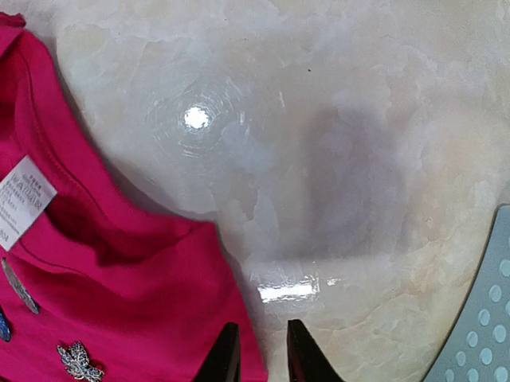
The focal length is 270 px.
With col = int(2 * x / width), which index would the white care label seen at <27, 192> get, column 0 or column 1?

Column 0.

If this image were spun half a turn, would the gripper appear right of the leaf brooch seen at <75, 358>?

No.

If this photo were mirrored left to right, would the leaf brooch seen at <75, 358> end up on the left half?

No.

